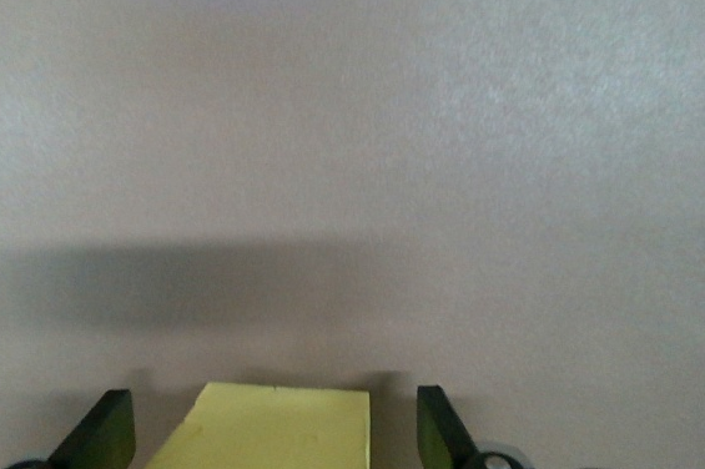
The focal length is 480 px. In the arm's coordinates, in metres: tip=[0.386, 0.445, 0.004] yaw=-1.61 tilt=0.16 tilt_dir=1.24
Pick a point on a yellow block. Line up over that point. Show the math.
Yellow block: at (262, 447)
Spot straight below the gripper: (276, 393)
Gap right in the image ≈ 0.003 m
Gap up in the image ≈ -0.002 m
Image right, in the arm's axes = (cos(yaw), sin(yaw)) = (cos(-1.61), sin(-1.61)) = (-0.039, -0.999)
Image up, in the arm's axes = (-sin(yaw), cos(yaw)) = (0.999, -0.039)
Move = gap right × image right + gap up × image up = 0.003 × (-0.039, -0.999) + (-0.002) × (0.999, -0.039) = (-0.002, -0.003) m
Target = tip + move = (0.386, 0.445) + (-0.002, -0.003) = (0.384, 0.442) m
Length of the move = √((-0.002)² + (-0.003)²) = 0.004 m
Lined up to begin with (within 0.02 m)? 0.004 < 0.02, so yes
